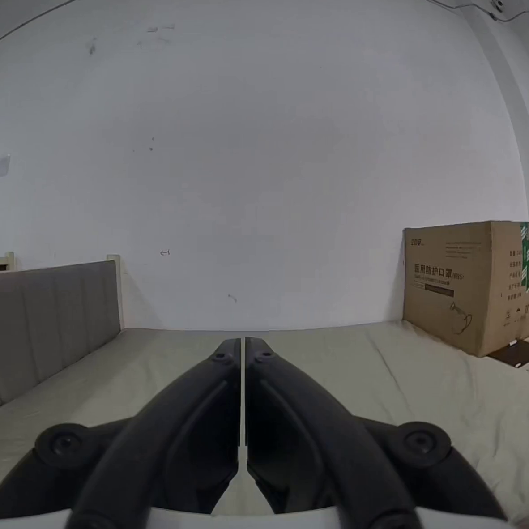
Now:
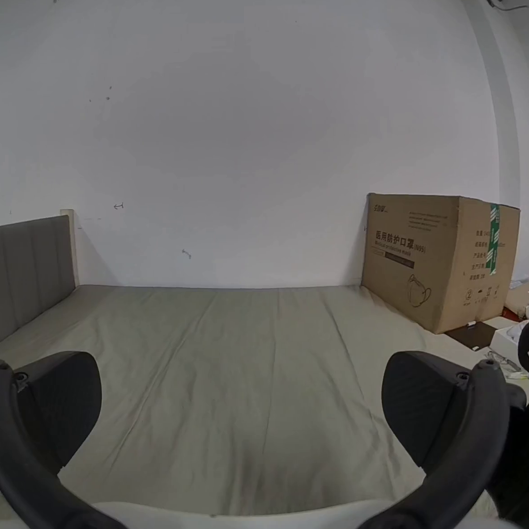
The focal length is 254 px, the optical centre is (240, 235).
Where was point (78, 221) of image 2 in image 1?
[124, 266]
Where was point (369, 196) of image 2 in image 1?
[405, 231]
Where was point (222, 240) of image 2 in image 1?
[266, 284]
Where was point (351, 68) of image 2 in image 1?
[375, 108]
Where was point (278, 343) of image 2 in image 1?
[329, 379]
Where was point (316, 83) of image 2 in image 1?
[345, 126]
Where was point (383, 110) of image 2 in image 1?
[410, 145]
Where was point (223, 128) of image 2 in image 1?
[262, 175]
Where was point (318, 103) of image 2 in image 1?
[349, 145]
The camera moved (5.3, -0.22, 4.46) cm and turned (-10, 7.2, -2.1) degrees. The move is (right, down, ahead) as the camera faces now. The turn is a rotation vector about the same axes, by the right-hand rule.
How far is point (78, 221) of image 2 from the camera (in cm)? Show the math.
Match in image 1: (124, 266)
Lens distortion: too large to triangulate
Depth ≈ 111.0 cm
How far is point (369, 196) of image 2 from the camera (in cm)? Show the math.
Match in image 1: (405, 231)
Lens distortion: too large to triangulate
Depth ≈ 122.0 cm
